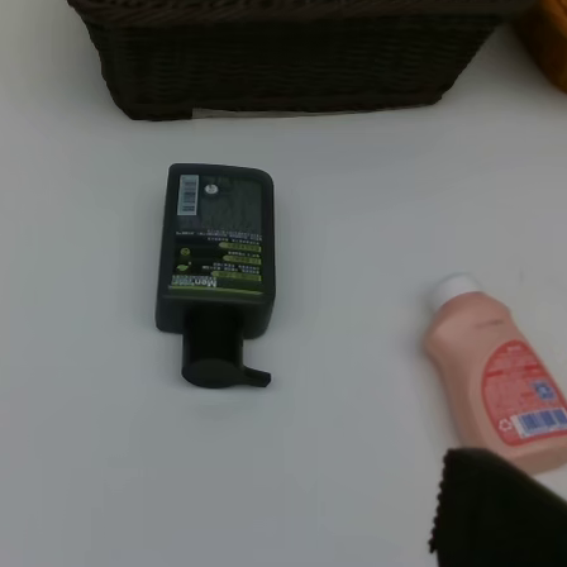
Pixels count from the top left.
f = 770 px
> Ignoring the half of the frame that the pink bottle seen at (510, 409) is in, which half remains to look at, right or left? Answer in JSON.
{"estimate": "left"}
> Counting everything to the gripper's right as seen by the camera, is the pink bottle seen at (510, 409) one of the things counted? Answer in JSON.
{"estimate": "yes"}
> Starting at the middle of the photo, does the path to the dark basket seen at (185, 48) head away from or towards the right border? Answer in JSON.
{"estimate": "away from"}
